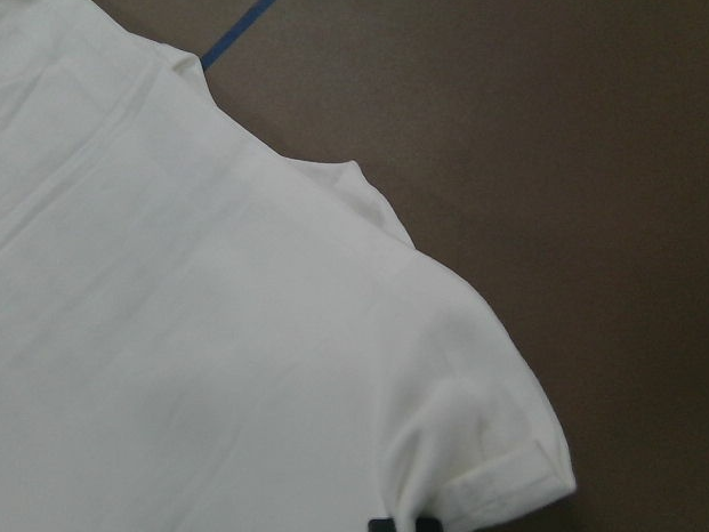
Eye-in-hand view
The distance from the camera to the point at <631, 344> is 0.234 meters.
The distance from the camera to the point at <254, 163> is 0.306 meters.
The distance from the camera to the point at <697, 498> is 0.214 meters.
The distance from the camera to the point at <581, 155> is 0.262 meters.
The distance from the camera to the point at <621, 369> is 0.233 meters.
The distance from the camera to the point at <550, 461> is 0.163 meters.
